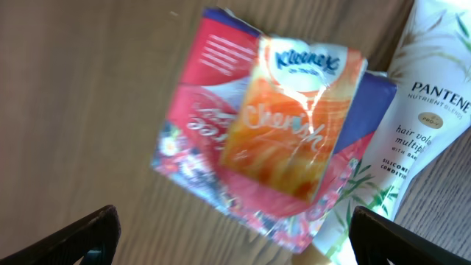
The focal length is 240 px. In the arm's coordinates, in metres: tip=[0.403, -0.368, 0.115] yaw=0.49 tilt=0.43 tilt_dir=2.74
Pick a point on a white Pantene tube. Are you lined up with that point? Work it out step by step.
White Pantene tube: at (422, 103)
Spot straight below the gripper: (256, 183)
Offset right in the picture ≈ 0.091 m
Offset up in the picture ≈ 0.048 m
Picture right, in the arm's axes = (cos(yaw), sin(yaw)) = (cos(0.49), sin(0.49)) = (0.882, 0.471)
Picture up, in the arm's axes = (-sin(yaw), cos(yaw)) = (-0.471, 0.882)
Move = offset right * picture right + offset up * picture up = 0.091 * (0.882, 0.471) + 0.048 * (-0.471, 0.882) = (0.058, 0.085) m
New position = tip + move = (0.403, -0.368) + (0.058, 0.085) = (0.461, -0.283) m
Distance to move = sqrt(0.058^2 + 0.085^2) = 0.103 m
Lined up (within 0.02 m)? 0.103 >= 0.02, so no
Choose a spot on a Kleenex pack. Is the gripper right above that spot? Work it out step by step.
Kleenex pack: at (290, 129)
Spot straight below the gripper: (256, 183)
Offset right in the picture ≈ 0.019 m
Offset up in the picture ≈ 0.033 m
Picture right, in the arm's axes = (cos(yaw), sin(yaw)) = (cos(0.49), sin(0.49)) = (0.882, 0.471)
Picture up, in the arm's axes = (-sin(yaw), cos(yaw)) = (-0.471, 0.882)
Move = offset right * picture right + offset up * picture up = 0.019 * (0.882, 0.471) + 0.033 * (-0.471, 0.882) = (0.001, 0.038) m
New position = tip + move = (0.403, -0.368) + (0.001, 0.038) = (0.404, -0.330) m
Distance to move = sqrt(0.001^2 + 0.038^2) = 0.038 m
Lined up (within 0.02 m)? 0.038 >= 0.02, so no
